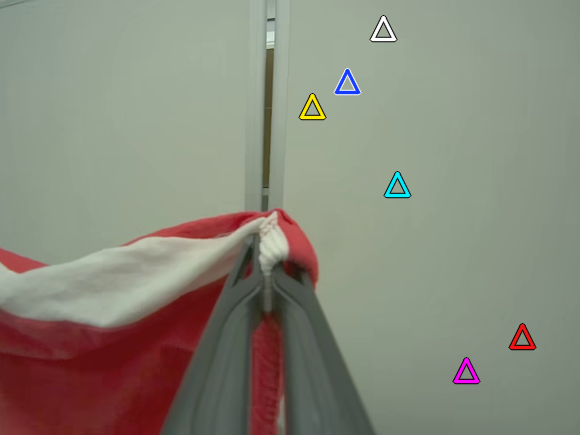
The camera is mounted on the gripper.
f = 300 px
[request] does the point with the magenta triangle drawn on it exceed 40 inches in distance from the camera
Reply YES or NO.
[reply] NO
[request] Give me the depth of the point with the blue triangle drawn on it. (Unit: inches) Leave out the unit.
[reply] 23.4
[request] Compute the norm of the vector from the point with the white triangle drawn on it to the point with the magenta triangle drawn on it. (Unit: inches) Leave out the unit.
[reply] 26.5
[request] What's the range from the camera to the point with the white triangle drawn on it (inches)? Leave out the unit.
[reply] 22.7
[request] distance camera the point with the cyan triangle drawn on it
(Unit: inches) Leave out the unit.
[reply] 23.5
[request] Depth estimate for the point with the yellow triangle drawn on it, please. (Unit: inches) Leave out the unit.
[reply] 23.9
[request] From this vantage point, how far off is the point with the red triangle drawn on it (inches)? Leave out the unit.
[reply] 23.0
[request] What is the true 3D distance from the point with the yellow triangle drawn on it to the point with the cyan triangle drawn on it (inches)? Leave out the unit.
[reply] 9.0
